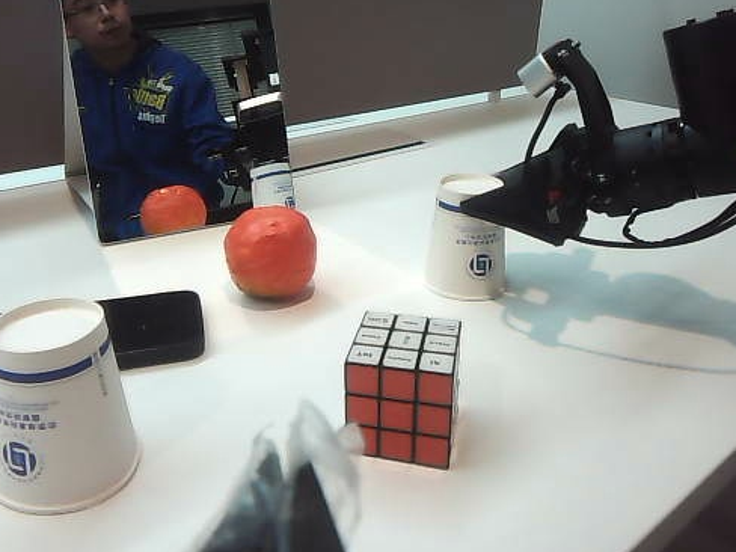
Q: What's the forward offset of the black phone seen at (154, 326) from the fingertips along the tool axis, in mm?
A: approx. 308 mm
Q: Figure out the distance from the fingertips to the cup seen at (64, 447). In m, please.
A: approx. 0.275 m
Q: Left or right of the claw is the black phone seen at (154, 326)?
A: left
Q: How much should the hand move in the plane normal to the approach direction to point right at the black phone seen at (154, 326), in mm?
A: 130 mm left / 228 mm down
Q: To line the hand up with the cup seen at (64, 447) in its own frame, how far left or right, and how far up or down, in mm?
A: 128 mm left / 181 mm down
